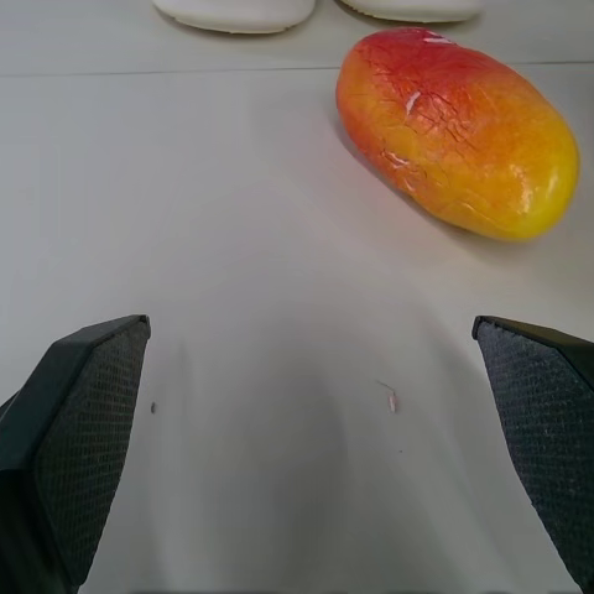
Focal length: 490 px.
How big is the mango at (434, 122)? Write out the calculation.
True size ~ 9.4 cm
Edge pixels: (339, 75), (573, 192)
Size in the image = sqrt((573 - 339)**2 + (192 - 75)**2) = 262 px
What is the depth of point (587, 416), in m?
0.067
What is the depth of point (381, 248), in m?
0.168
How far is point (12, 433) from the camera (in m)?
0.061
